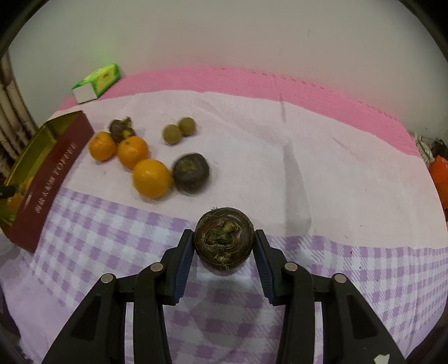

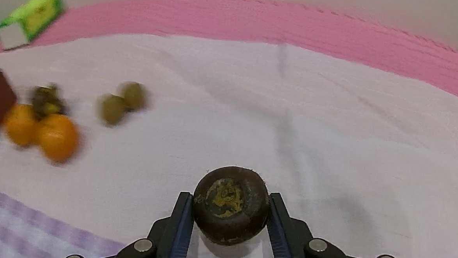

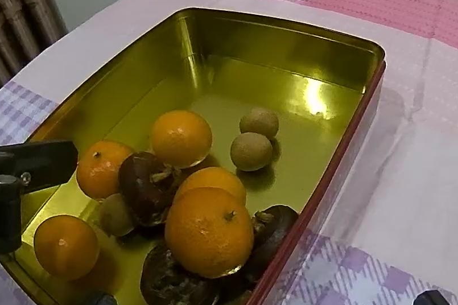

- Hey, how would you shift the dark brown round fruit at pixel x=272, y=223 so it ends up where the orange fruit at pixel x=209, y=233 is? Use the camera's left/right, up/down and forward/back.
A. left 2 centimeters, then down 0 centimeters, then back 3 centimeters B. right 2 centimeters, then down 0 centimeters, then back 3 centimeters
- A
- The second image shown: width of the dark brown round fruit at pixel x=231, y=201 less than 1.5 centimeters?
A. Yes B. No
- B
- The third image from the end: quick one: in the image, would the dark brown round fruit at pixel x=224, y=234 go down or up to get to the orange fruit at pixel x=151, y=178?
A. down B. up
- B
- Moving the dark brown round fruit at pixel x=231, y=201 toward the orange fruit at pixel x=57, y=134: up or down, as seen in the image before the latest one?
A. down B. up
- B
